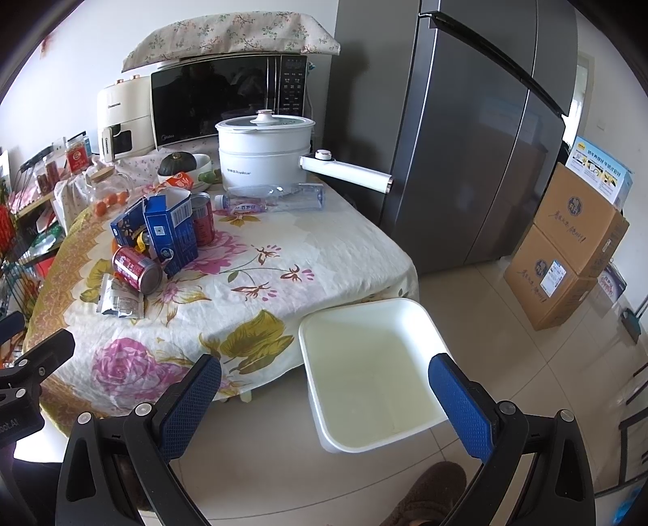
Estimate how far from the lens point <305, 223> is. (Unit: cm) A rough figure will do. Point <305, 223> sits about 48 cm away.
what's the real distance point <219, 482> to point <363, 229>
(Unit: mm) They're about 621 mm apart.
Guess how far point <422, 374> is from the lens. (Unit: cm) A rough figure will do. Roughly 41 cm from the viewpoint.
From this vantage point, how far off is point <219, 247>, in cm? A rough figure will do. About 41 cm.
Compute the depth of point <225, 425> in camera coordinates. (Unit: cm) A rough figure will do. Maybe 46 cm.
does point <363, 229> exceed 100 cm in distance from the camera No
